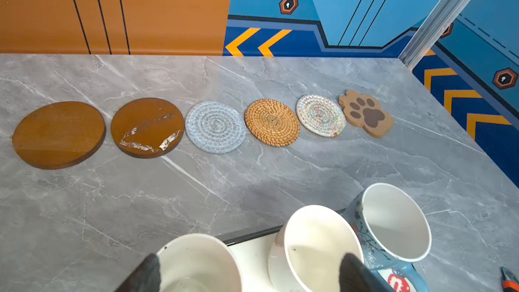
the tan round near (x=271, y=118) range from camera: 18.5 inches
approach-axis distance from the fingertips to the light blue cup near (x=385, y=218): 6.7 inches
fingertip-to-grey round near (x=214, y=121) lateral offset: left: 2.3 inches
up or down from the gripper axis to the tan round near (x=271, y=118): down
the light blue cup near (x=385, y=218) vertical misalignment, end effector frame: down: 5.9 inches
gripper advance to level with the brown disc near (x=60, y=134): 10.0 inches
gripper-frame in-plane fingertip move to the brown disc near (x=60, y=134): left: 10.5 inches and down: 3.1 inches
